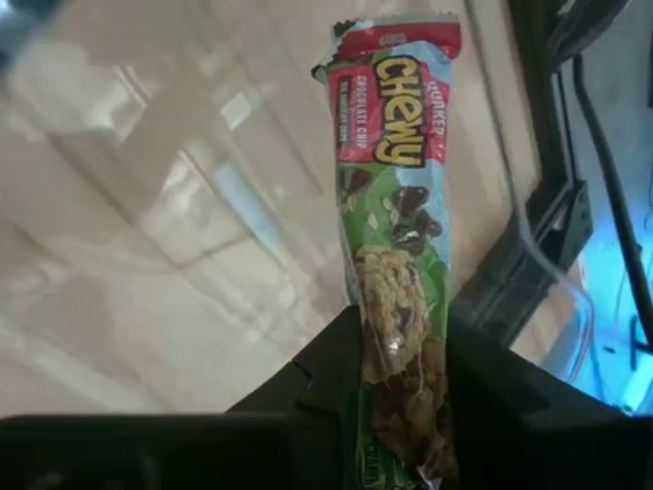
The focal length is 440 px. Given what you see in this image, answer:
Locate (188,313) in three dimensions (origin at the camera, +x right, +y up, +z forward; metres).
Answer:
(-0.056, -0.028, 0.181)

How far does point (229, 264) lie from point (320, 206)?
2.01 inches

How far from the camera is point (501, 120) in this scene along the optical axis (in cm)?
28.3

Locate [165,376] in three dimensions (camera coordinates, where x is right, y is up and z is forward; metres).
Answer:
(-0.065, -0.054, 0.182)

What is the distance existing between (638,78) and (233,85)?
3.065 metres

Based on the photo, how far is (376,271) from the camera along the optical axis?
0.089 metres

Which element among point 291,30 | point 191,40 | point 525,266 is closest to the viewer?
point 191,40

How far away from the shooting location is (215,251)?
181mm

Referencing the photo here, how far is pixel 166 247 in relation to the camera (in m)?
0.169

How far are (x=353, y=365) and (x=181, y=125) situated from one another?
121mm

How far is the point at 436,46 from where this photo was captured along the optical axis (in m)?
0.100

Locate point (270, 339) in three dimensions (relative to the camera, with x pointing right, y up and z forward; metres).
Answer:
(-0.026, -0.045, 0.210)

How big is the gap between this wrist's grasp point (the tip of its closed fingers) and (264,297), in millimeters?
104

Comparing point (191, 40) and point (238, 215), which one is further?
point (238, 215)

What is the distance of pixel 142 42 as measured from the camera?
0.481ft

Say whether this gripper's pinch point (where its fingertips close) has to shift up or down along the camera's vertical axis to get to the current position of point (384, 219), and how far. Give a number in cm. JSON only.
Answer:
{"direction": "up", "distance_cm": 2.5}

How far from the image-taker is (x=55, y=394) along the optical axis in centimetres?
15.8

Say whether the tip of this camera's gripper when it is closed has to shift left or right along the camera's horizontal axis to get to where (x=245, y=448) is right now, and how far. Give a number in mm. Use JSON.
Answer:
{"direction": "left", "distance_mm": 23}

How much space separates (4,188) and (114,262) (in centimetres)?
3.9

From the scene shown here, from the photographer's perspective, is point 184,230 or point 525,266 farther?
point 525,266

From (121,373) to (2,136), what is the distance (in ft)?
0.297

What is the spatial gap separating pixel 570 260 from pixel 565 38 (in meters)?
0.168

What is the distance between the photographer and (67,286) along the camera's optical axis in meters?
0.151

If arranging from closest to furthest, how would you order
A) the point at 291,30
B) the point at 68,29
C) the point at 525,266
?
the point at 68,29 < the point at 291,30 < the point at 525,266

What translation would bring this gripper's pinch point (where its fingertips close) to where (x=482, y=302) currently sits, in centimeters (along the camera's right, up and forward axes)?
(9.2, -2.1, 19.3)

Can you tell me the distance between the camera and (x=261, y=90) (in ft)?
0.579
